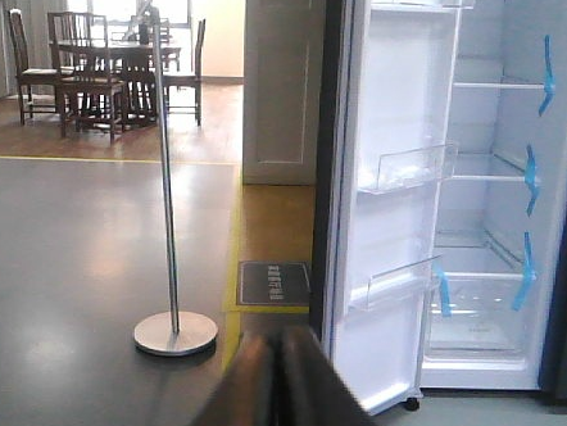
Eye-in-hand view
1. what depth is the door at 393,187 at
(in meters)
1.36
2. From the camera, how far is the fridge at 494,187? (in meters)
2.08
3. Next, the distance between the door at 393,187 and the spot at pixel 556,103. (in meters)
0.64
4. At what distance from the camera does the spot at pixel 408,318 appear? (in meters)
1.64
